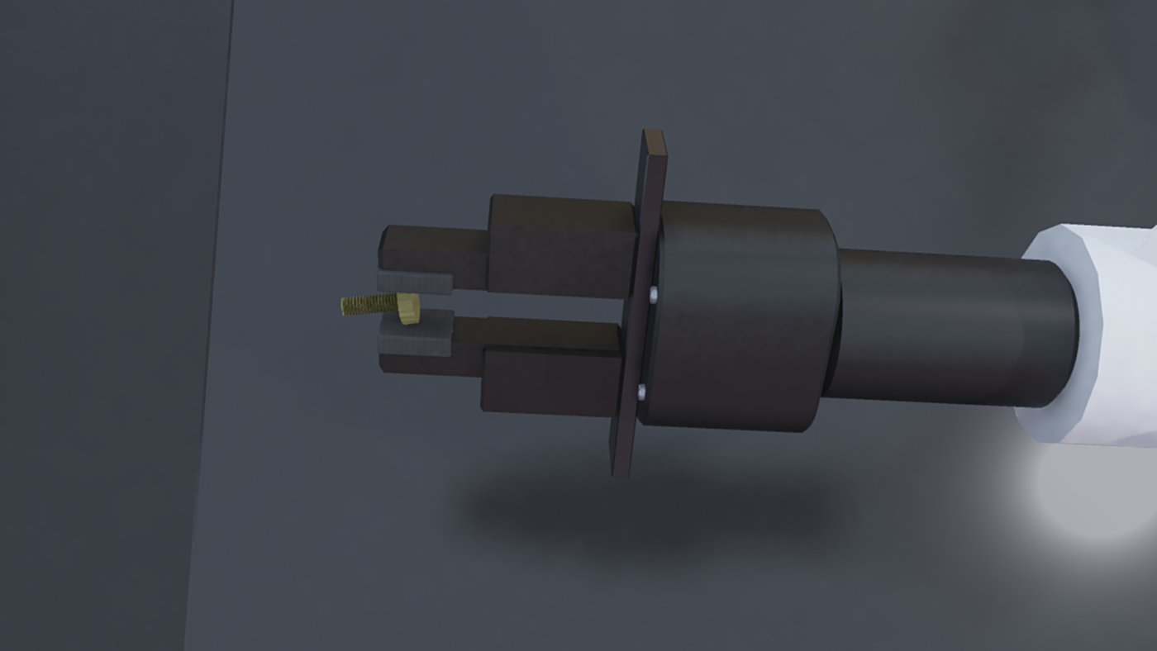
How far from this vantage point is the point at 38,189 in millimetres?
1401

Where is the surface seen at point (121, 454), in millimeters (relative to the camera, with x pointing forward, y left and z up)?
(1301, 490, -139)

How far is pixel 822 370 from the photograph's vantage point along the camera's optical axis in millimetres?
360

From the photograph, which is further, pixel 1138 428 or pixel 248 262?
pixel 248 262

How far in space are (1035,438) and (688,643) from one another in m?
0.182

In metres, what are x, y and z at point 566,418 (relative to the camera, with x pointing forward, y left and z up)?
(0.538, 0.005, -0.041)

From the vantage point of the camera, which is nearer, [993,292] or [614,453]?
[993,292]

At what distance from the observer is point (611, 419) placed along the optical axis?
40.6cm

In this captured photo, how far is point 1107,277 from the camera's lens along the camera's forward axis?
1.166ft

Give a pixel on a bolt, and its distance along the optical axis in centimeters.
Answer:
(384, 304), 37.1 centimeters

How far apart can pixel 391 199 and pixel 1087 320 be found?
1.064ft

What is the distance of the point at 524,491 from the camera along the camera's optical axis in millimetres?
527

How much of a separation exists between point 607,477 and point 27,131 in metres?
1.151

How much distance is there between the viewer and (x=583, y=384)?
1.240 ft

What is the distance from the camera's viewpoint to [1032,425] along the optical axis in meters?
0.394

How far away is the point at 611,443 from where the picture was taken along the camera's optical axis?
40.4cm

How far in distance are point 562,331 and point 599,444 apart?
16.1cm
